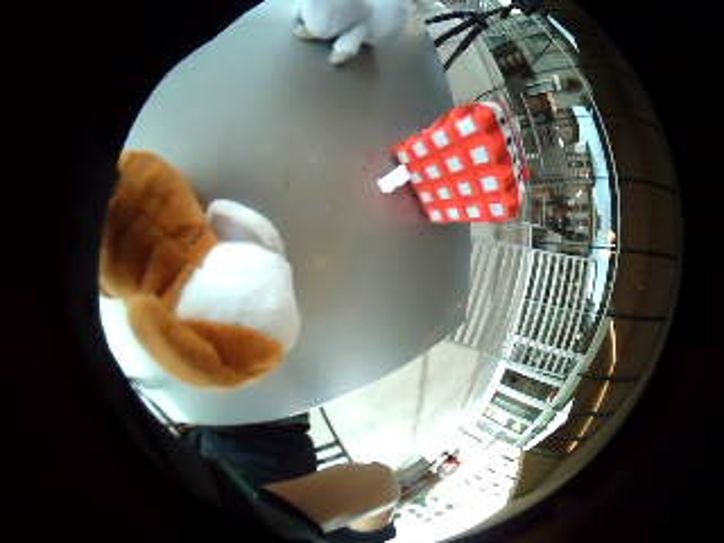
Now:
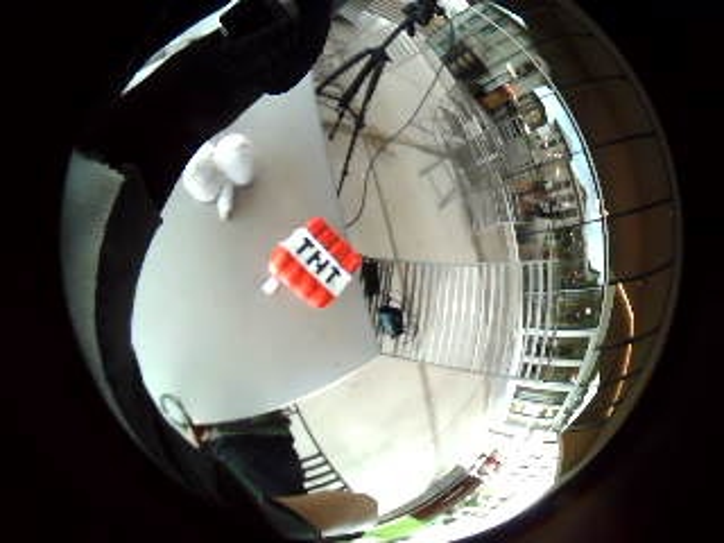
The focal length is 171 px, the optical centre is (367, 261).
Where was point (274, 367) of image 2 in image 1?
[354, 324]
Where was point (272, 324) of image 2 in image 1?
[374, 242]
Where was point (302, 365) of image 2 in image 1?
[392, 322]
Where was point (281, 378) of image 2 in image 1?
[358, 345]
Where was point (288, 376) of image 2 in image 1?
[369, 340]
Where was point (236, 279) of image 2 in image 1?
[336, 141]
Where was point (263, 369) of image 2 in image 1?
[334, 327]
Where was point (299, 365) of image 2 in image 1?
[389, 321]
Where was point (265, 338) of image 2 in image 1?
[356, 265]
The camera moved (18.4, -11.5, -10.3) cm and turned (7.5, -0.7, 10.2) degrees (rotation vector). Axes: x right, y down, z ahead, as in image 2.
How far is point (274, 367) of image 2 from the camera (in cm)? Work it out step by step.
In image 1: (354, 324)
Lens distortion: too large to triangulate
Depth by eye: about 27.2 cm
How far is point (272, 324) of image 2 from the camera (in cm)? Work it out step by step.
In image 1: (374, 242)
Lens distortion: too large to triangulate
Depth by eye: about 28.0 cm
